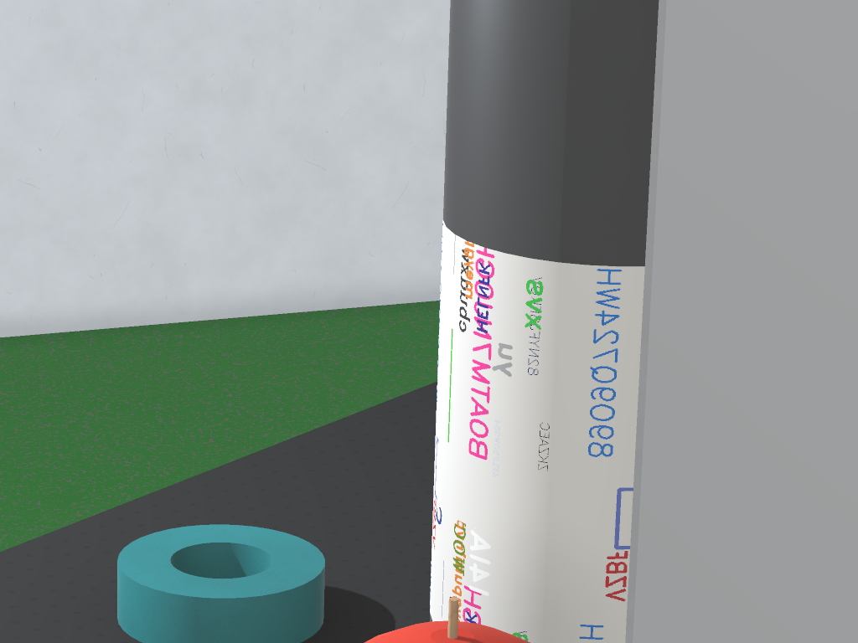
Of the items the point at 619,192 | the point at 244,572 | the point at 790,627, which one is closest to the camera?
the point at 790,627

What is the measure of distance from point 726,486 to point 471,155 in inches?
6.88

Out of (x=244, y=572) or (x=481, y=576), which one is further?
(x=244, y=572)

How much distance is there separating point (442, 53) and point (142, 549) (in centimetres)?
265.7

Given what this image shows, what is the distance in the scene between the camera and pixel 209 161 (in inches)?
139.88

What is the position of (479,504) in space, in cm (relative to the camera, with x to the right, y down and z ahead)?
(1.4, 5.0, 86.0)

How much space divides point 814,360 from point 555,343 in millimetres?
165

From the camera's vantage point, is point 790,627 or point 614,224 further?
point 614,224

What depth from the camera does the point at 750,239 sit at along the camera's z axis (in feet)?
2.221

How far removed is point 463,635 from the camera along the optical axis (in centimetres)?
80.1

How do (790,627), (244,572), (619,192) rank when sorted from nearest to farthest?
1. (790,627)
2. (619,192)
3. (244,572)

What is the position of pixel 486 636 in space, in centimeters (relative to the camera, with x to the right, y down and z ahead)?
(1.5, 8.0, 80.2)

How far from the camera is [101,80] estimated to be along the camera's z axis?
3478 millimetres

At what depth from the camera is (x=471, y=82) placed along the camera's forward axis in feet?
2.740

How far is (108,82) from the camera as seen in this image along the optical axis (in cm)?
348.2

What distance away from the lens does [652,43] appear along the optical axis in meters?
0.810

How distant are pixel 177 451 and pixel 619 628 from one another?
7.626ft

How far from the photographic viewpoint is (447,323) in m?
0.863

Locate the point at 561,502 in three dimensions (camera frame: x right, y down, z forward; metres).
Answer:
(0.035, 0.048, 0.846)

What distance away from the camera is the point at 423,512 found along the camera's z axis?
43.14 inches

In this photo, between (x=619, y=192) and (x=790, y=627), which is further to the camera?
(x=619, y=192)

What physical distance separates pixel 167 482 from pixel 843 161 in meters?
2.439

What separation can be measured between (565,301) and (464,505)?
0.070 metres
